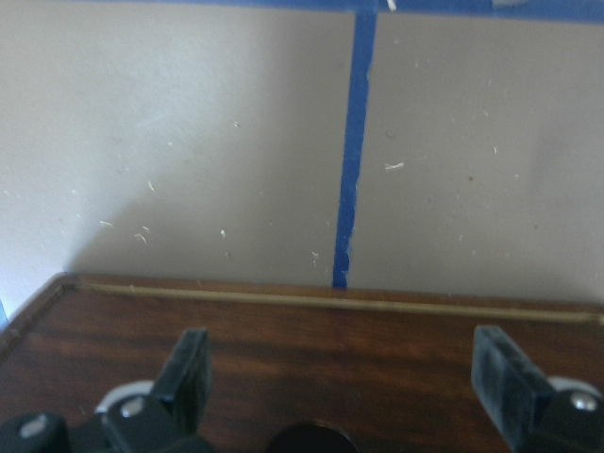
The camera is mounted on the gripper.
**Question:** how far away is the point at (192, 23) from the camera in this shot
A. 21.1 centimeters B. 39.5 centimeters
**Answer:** A. 21.1 centimeters

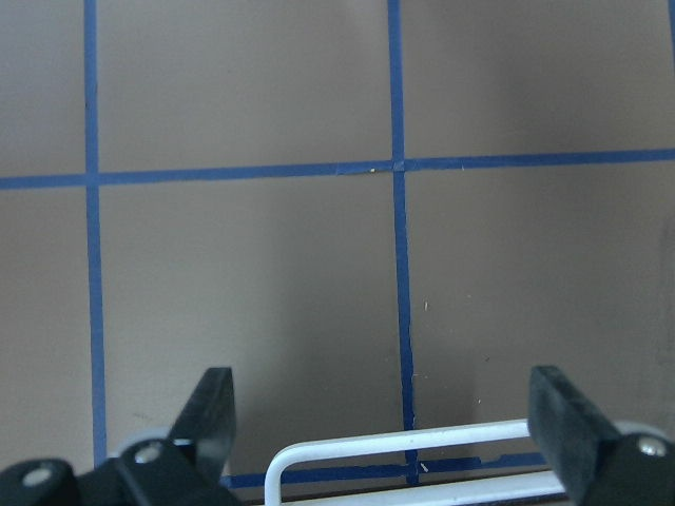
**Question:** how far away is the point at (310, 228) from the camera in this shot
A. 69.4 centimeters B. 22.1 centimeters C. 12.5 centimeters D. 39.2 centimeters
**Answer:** D. 39.2 centimeters

